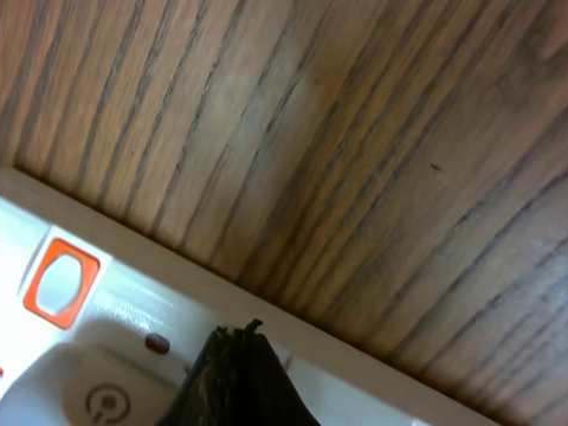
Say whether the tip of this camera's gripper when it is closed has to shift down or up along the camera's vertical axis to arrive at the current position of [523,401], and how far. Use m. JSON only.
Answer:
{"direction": "down", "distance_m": 0.020}

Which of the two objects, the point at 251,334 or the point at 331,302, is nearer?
the point at 251,334

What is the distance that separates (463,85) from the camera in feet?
0.308

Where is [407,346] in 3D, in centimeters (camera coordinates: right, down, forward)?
(3.6, 3.9, 11.6)

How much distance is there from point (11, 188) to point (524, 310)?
0.477 ft

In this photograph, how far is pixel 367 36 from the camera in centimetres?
9.3

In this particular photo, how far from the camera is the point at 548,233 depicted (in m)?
0.102

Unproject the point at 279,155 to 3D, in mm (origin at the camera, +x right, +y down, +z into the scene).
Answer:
(-1, -15, 104)

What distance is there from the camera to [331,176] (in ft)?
0.340

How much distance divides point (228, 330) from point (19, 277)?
5.8cm

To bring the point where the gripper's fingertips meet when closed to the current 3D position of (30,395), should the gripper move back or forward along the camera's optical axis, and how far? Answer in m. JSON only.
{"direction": "back", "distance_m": 0.019}

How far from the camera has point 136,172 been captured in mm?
110

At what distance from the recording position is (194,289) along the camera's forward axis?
102mm

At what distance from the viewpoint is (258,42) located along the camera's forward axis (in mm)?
95

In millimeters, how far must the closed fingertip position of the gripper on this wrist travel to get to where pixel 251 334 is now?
9

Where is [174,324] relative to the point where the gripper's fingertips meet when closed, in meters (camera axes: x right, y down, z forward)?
(-0.019, -0.005, 0.003)

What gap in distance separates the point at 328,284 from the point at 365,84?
0.055 m

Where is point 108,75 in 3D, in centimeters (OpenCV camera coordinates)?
(-4.9, -3.8, 10.2)

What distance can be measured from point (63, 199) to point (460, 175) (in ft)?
0.362

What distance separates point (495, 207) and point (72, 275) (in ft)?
0.361

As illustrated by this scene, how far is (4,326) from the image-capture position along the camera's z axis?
101mm

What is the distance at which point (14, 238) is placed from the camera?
0.312ft

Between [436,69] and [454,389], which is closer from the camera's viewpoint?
[436,69]
